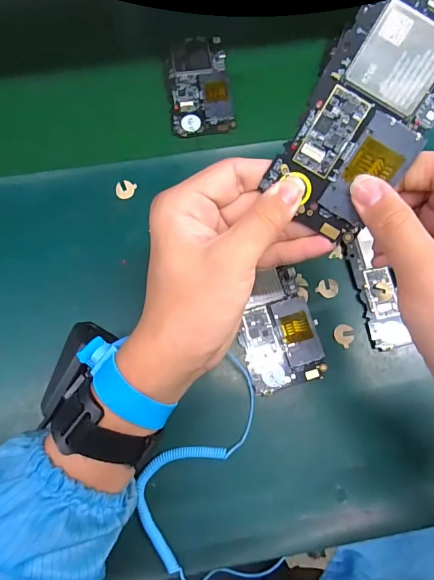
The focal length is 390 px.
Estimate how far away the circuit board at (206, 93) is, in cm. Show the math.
Edges: (194, 37), (206, 134)
Physical span: about 10.5 cm
Span in pixels = sqrt((206 - 194)^2 + (134 - 37)^2) = 98 px
Depth = focal length * physical span / span in pixels = 390 * 10.5 / 98 = 41.8 cm
